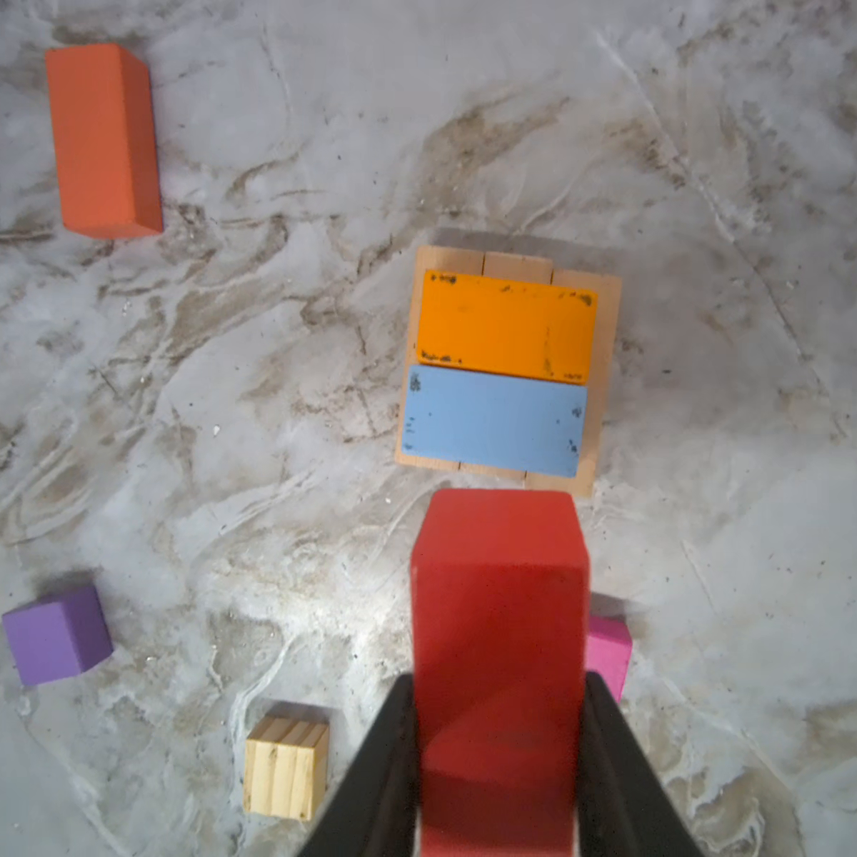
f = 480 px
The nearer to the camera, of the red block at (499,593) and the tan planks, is the red block.
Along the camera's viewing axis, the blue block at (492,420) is sixteen centimetres out.
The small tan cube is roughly three centimetres across.
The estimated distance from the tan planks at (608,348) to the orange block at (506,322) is four centimetres.
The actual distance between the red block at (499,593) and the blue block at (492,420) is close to nine centimetres.
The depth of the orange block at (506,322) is sixteen centimetres.
